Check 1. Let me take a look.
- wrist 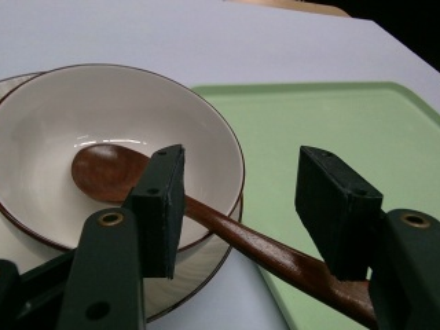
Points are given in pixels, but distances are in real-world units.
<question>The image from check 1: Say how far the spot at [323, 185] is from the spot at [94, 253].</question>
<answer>Approx. 2.5 inches</answer>
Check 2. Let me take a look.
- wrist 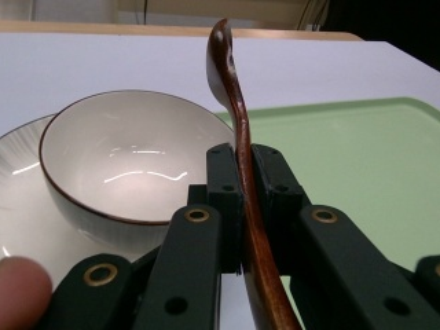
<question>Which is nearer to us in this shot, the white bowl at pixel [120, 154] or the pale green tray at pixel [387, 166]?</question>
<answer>The white bowl</answer>
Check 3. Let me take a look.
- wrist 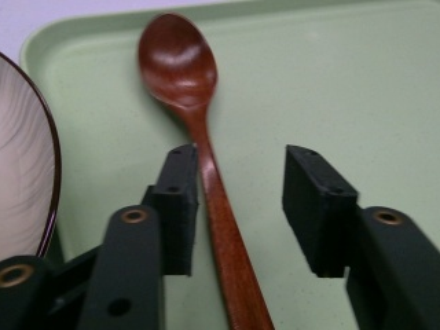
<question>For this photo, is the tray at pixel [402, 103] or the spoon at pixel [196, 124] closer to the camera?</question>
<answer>The spoon</answer>
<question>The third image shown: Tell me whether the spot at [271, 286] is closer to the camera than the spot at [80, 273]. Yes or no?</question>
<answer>No</answer>
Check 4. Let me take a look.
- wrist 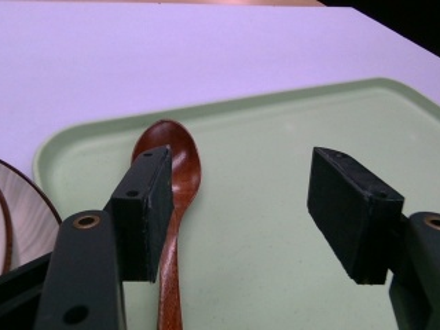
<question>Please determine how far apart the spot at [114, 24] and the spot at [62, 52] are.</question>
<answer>Approx. 3.3 inches</answer>
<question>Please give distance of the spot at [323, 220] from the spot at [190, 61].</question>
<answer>Approx. 9.9 inches</answer>
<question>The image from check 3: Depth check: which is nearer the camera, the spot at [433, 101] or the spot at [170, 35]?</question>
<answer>The spot at [170, 35]</answer>
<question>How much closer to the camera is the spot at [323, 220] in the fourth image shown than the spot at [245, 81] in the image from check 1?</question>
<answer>9.9 inches</answer>
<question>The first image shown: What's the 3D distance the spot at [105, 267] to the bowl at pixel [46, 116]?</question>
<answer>Approx. 5.3 inches</answer>
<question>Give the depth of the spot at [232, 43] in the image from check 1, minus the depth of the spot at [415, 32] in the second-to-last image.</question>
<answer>5.7 inches</answer>
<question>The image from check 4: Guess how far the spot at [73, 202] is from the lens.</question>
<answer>Approx. 6.5 inches</answer>
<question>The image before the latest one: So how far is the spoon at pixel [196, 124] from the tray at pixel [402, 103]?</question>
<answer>Approx. 5.6 inches</answer>
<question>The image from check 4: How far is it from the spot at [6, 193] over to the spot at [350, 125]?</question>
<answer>Approx. 10.6 inches</answer>
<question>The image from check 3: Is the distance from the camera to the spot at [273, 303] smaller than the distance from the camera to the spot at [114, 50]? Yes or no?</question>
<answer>Yes</answer>
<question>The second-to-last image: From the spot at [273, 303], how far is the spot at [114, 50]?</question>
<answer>Approx. 6.3 inches</answer>
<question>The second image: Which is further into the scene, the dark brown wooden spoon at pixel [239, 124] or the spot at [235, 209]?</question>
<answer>The dark brown wooden spoon at pixel [239, 124]</answer>
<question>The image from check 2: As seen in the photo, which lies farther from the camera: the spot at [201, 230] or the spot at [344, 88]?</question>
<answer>The spot at [344, 88]</answer>
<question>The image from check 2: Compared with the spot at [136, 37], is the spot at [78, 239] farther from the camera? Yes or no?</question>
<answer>No</answer>
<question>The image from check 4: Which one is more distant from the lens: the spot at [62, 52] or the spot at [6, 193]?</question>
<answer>The spot at [62, 52]</answer>
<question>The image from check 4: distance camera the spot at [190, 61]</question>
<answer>Approx. 12.0 inches</answer>
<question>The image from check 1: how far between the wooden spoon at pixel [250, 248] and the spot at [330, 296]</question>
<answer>Approx. 1.1 inches</answer>
